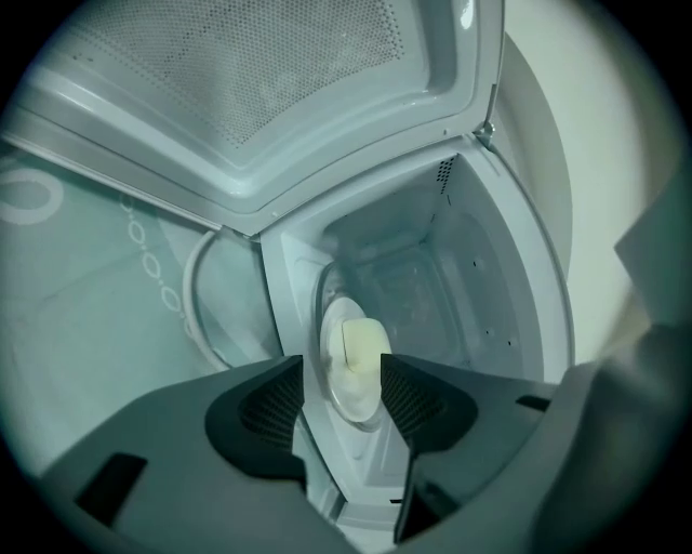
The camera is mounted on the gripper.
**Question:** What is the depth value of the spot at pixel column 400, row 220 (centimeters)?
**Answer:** 22.7

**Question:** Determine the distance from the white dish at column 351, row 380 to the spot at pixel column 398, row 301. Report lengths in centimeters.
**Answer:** 25.1

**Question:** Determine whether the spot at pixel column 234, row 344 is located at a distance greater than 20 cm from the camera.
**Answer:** Nope.

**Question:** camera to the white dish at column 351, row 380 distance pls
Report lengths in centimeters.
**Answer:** 14.4

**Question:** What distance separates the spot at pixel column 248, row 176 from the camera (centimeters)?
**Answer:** 9.7

